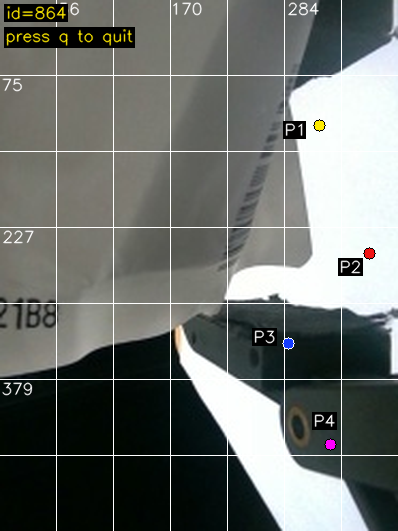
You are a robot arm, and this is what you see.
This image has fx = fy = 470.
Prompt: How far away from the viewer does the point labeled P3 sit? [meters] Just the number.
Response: 0.076

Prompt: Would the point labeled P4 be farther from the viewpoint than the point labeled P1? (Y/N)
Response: N.

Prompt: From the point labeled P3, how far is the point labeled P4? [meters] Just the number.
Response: 0.017

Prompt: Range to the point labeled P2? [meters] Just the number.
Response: 0.258

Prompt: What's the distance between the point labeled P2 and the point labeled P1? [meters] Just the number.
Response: 0.082

